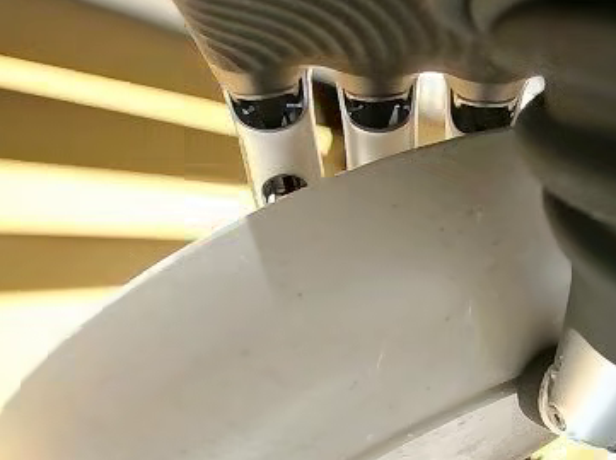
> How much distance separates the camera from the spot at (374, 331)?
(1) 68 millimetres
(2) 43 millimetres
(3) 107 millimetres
3
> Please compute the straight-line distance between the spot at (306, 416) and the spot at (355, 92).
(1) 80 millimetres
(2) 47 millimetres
1
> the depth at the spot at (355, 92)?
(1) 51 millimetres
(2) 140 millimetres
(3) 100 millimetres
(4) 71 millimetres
2
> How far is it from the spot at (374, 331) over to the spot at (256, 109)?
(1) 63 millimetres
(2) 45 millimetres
1
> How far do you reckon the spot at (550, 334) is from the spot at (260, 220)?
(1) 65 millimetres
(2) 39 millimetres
1
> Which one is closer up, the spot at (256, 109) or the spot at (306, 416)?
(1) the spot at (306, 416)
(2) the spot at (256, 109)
1
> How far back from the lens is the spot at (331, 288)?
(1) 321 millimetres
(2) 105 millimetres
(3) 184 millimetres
2
